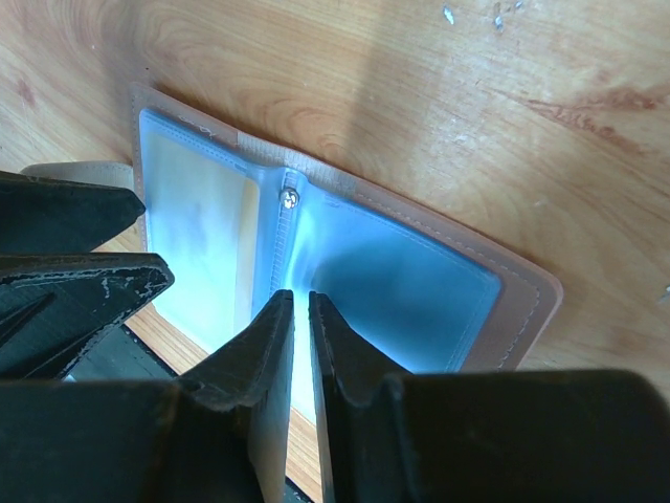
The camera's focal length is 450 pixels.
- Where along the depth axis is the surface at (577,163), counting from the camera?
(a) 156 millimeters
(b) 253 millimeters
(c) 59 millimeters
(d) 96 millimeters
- d
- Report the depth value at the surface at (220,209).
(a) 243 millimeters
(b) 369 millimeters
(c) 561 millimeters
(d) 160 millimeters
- d
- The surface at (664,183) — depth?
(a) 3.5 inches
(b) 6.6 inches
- a
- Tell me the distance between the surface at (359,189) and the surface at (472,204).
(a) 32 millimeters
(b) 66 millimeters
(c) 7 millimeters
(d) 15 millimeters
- a
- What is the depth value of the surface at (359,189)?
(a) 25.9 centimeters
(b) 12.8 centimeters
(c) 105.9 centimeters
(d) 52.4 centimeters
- b
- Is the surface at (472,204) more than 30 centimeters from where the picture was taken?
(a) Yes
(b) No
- b
